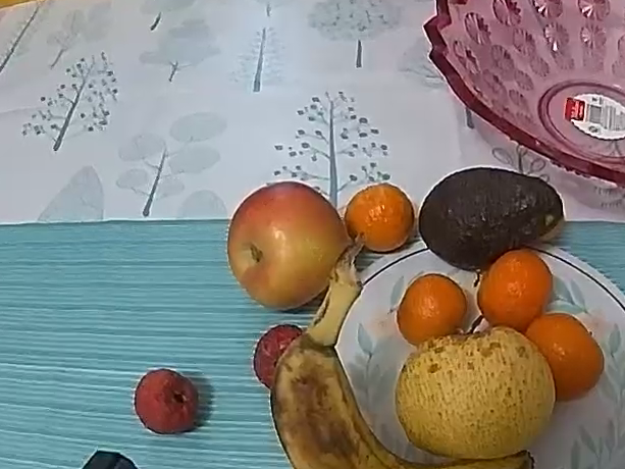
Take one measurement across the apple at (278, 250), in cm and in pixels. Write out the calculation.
Real size: about 6.7 cm
Opposite edges: (253, 298), (313, 188)
Apparent size = sqrt((313 - 253)^2 + (298 - 188)^2) = 125 px
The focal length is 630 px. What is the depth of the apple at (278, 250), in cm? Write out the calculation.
Depth = focal length * real size / apparent size = 630 * 6.7 / 125 = 33.8 cm
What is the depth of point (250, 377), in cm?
33.4
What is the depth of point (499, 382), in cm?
26.2
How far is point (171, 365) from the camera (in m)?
0.337
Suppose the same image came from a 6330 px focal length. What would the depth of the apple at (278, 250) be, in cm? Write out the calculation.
Depth = focal length * real size / apparent size = 6330 * 6.7 / 125 = 339.3 cm
